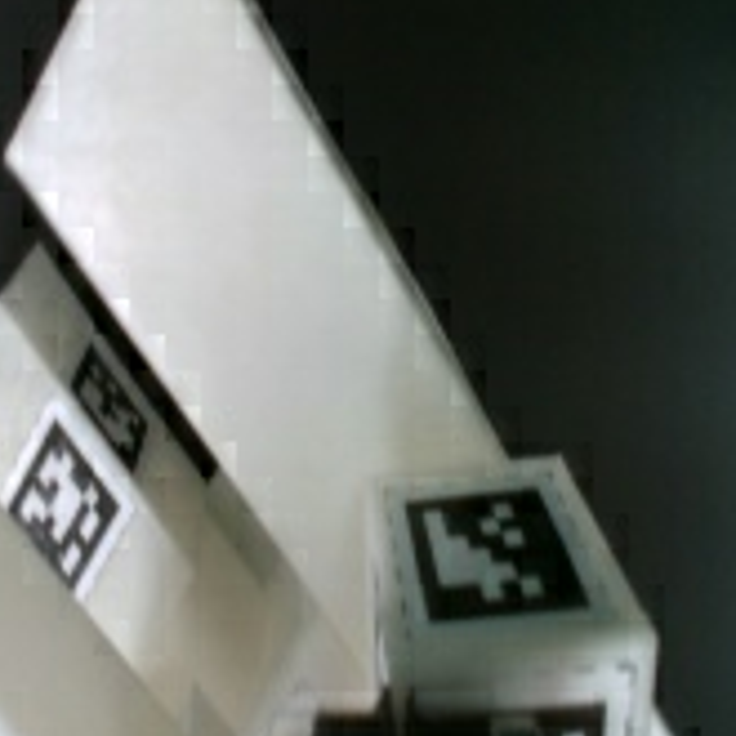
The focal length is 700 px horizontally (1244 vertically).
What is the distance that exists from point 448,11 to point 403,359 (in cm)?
9.5

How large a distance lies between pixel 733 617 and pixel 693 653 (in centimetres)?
1.5

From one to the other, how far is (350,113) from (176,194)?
0.091 meters

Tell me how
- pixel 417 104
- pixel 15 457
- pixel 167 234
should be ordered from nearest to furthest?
1. pixel 167 234
2. pixel 15 457
3. pixel 417 104

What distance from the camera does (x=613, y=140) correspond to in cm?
21.3

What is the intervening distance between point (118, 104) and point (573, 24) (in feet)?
0.452

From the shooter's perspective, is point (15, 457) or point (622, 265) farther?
point (622, 265)

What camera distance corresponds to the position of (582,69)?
8.23 inches

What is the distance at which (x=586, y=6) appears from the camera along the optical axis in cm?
20.7

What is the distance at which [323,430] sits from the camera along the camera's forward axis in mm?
129

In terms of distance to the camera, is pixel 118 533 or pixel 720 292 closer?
pixel 118 533

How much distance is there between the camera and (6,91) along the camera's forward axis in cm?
19.5

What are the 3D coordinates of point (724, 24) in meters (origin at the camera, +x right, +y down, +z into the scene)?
(0.104, -0.057, 0.211)

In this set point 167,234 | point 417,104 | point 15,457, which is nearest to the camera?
point 167,234

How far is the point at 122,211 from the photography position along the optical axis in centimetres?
12.1

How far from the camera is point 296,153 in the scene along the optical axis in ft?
0.401

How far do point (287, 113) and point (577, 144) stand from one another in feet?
0.391

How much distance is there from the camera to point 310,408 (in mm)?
129

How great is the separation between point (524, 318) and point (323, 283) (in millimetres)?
108

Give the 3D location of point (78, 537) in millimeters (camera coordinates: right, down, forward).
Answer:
(-73, 24, 175)

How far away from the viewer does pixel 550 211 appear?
0.214 m

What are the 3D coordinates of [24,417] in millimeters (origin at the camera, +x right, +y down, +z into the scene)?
(-83, 7, 170)

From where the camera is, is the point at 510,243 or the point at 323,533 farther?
the point at 510,243
